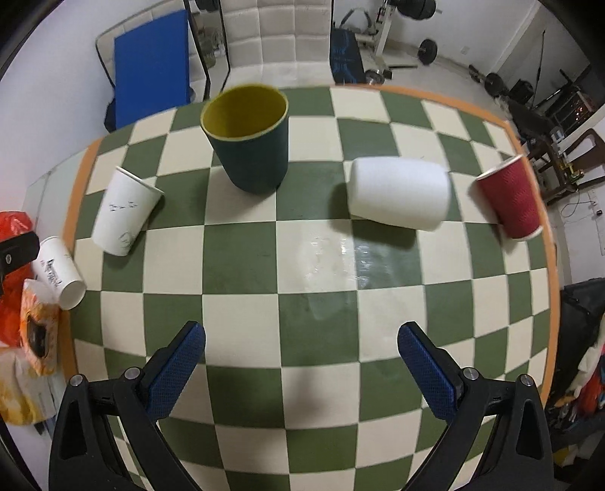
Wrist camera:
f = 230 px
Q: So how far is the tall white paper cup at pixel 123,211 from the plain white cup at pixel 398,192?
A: ~0.269 metres.
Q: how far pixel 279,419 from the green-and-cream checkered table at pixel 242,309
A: ~0.127 metres.
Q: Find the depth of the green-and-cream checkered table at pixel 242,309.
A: ~0.224 metres.
